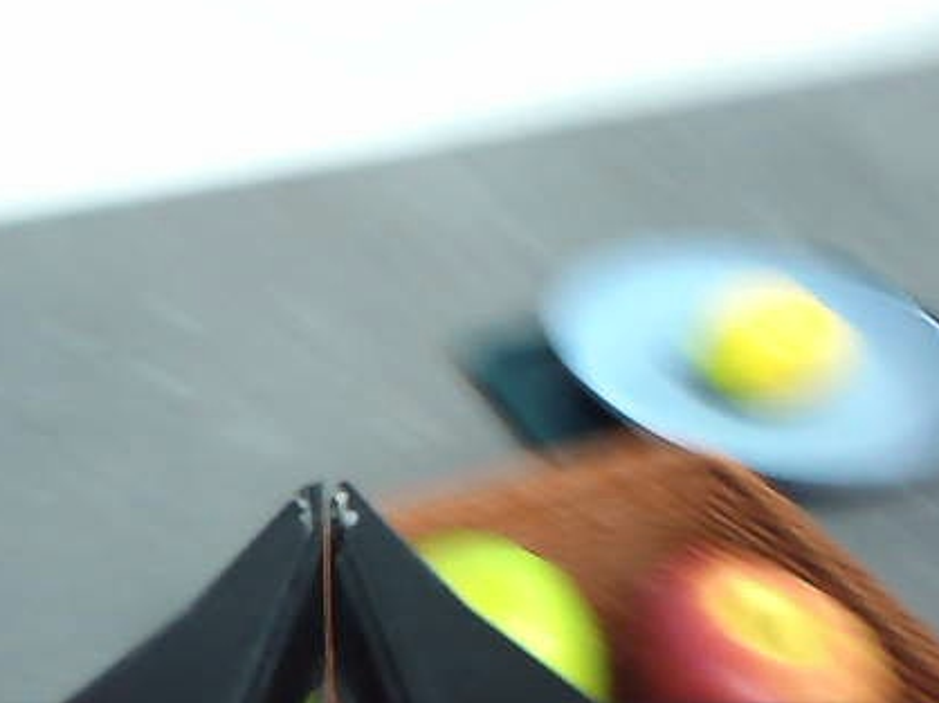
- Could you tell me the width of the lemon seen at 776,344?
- 7.2 cm
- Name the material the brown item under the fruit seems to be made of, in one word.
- Wood
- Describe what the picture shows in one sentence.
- A blurry view past a black gripper shows a green fruit and a reddish fruit on a brown surface, next to a light blue dish holding a round yellow item on a grey surface.
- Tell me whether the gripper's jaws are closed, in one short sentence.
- Yes, the gripper's jaws are closed.
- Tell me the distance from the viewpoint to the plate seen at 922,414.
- 52.3 cm
